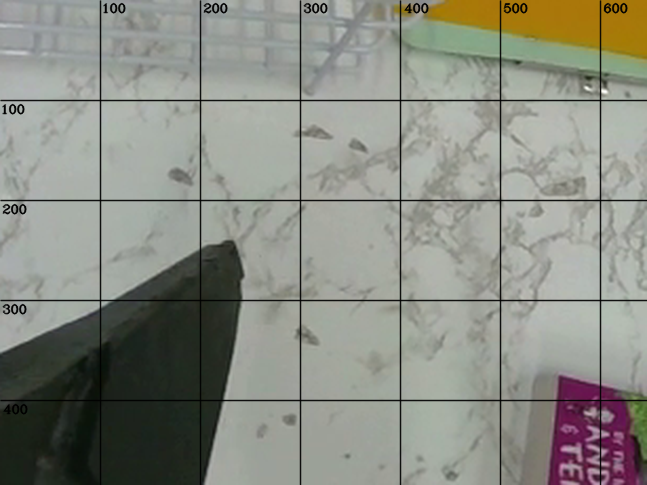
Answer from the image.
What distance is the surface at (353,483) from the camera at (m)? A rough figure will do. ~0.34m
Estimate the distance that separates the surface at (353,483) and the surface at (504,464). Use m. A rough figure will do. ~0.07m
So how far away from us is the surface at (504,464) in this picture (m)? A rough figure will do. ~0.35m
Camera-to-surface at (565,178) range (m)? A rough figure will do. ~0.40m
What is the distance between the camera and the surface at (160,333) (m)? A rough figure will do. ~0.12m
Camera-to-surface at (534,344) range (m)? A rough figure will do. ~0.37m
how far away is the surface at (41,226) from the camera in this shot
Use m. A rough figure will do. ~0.34m
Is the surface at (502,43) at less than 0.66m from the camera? Yes
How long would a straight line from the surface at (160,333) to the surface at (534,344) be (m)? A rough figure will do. ~0.28m
